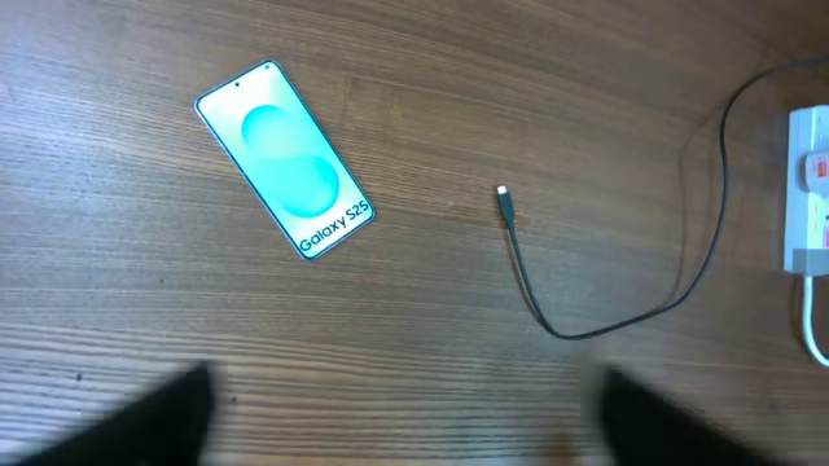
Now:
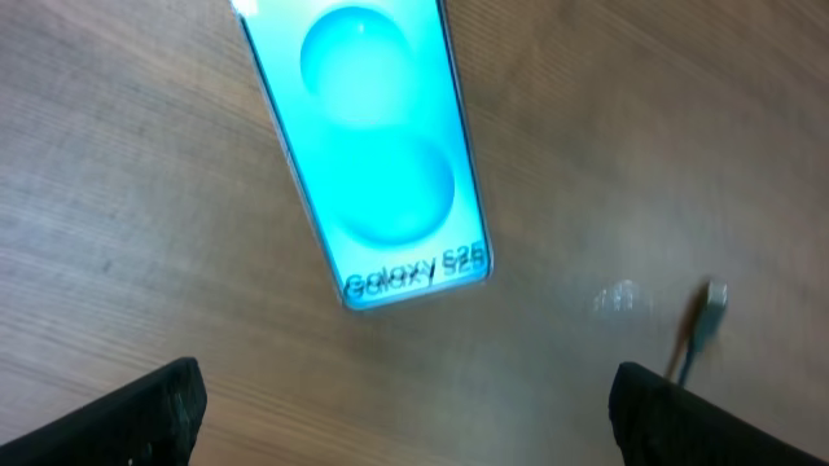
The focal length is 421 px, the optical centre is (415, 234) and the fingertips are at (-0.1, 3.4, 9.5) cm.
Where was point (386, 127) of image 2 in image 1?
[294, 155]
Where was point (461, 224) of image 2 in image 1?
[349, 194]
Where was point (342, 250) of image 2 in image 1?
[292, 226]
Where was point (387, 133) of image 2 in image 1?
[296, 158]
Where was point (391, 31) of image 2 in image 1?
[281, 112]
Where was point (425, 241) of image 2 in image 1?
[333, 208]
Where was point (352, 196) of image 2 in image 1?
[288, 195]
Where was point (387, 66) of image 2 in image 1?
[285, 127]
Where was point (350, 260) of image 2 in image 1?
[298, 231]
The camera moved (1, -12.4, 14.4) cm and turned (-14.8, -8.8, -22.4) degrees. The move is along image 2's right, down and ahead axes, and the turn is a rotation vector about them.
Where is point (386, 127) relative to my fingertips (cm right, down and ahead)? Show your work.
Same point in image 1: (294, 155)
Lens distortion: small
Without the rotation = (294, 155) rotated by (14.8, 8.8, 22.4) degrees = (416, 8)
Parallax in y = 8 - 127 = -119 px
Pixels from centre = 8 - 234 = -226 px
Depth = (focal length * move down - pixels from centre * move ahead) / parallax = (421 * (-12.4) - (-226) * 14.4) / (-119) = (-5220.4 - (-3254.4)) / (-119) = -1966 / (-119) = 16.5 cm
Right of the camera = (x - centre x) * depth / focal length = (386 - 415) * 16.5 / 421 = -1.1 cm
Down from the camera = (y - centre y) * depth / focal length = (127 - 234) * 16.5 / 421 = -4.2 cm
Offset = (right, down, depth) - fingertips = (-1.1, -4.2, 16.5) - (-0.1, 3.4, 9.5) = (-1.0, -7.6, 7.0) cm
Between the fingers? no
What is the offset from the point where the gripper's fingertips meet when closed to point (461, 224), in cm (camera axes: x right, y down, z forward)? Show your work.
Same point in image 1: (349, 194)
Lens distortion: small
Without the rotation = (349, 194) rotated by (14.8, 8.8, 22.4) degrees = (454, 71)
Parallax in y = 71 - 224 = -153 px
Pixels from centre = 71 - 234 = -163 px
Depth = (focal length * move down - pixels from centre * move ahead) / parallax = (421 * (-12.4) - (-163) * 14.4) / (-153) = (-5220.4 - (-2347.2)) / (-153) = -2873.2 / (-153) = 18.8 cm
Right of the camera = (x - centre x) * depth / focal length = (461 - 415) * 18.8 / 421 = 2.1 cm
Down from the camera = (y - centre y) * depth / focal length = (224 - 234) * 18.8 / 421 = -0.4 cm
Offset = (right, down, depth) - fingertips = (2.1, -0.4, 18.8) - (-0.1, 3.4, 9.5) = (2.2, -3.8, 9.3) cm
Between the fingers? no
